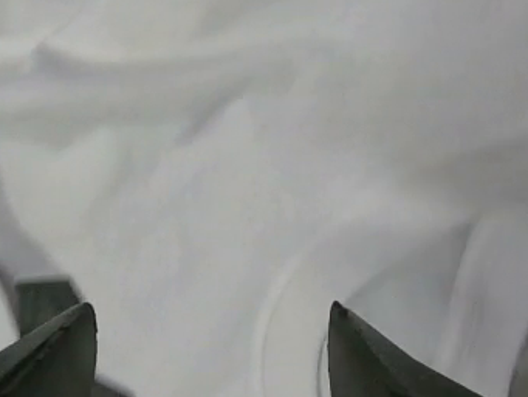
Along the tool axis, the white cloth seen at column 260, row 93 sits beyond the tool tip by 3.5 inches.
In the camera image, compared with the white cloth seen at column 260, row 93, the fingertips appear lower.
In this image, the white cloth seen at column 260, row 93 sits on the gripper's right.
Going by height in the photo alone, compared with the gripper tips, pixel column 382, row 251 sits higher.
